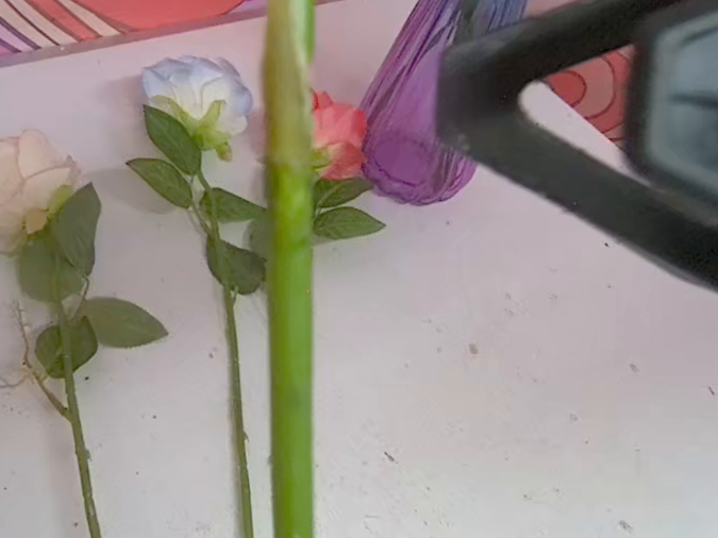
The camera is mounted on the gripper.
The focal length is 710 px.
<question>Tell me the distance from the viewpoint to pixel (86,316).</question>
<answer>Pixel (86,316) sits about 42.5 cm away.</answer>
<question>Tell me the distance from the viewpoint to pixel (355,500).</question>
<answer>Pixel (355,500) sits about 41.2 cm away.</answer>
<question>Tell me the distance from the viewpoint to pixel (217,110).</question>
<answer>Pixel (217,110) sits about 52.9 cm away.</answer>
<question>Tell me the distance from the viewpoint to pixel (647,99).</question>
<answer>Pixel (647,99) sits about 7.7 cm away.</answer>
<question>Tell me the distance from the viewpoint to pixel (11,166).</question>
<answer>Pixel (11,166) sits about 42.1 cm away.</answer>
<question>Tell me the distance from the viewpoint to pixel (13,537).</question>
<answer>Pixel (13,537) sits about 33.9 cm away.</answer>
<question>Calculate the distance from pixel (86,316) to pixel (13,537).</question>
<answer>Straight line: 13.0 cm.</answer>
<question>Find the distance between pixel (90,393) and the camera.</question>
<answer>Close to 40.0 cm.</answer>
